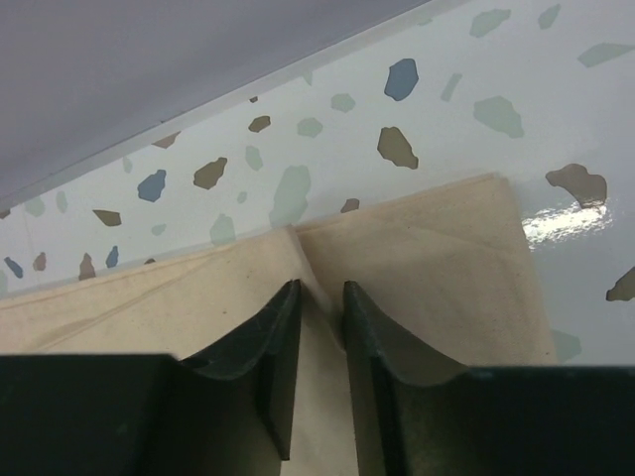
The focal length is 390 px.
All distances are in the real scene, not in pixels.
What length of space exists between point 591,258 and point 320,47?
128mm

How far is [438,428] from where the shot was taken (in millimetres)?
44

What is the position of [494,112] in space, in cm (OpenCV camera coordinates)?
(6.0, -4.7, 13.7)

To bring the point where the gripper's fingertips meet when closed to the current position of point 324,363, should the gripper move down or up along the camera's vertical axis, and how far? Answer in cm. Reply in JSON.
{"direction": "down", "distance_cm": 2.9}

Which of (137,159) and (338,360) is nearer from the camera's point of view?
(338,360)

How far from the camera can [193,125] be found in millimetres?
176

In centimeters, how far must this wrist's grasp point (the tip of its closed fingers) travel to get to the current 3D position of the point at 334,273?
0.9

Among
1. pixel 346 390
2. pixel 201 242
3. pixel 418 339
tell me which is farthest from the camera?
pixel 201 242

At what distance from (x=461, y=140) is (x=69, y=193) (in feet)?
0.627

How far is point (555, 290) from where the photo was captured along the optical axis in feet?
0.432

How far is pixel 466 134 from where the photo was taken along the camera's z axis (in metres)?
0.140

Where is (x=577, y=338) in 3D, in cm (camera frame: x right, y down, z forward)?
(8.5, 3.2, 13.0)

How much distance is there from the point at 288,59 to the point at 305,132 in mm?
33

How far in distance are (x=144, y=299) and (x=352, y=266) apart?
10.3cm

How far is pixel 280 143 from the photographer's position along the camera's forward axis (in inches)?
6.40

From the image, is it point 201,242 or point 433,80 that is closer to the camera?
point 433,80

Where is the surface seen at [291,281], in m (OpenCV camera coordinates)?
(-0.013, 0.014, 0.146)

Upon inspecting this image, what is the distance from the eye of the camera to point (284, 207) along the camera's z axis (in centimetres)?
16.2

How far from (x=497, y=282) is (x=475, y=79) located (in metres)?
0.073

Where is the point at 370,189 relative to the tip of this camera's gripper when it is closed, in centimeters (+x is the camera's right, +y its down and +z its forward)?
(1.9, -3.9, 0.2)

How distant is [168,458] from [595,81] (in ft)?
0.515

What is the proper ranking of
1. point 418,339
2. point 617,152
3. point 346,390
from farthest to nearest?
1. point 346,390
2. point 617,152
3. point 418,339

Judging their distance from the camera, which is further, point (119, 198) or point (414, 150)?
point (119, 198)

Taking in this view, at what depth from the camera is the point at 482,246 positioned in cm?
13.8

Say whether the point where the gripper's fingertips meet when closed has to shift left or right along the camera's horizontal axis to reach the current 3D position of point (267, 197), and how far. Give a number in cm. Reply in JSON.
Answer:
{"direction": "left", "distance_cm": 2.3}

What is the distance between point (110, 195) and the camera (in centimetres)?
19.1

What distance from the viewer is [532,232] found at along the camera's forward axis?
0.134 meters
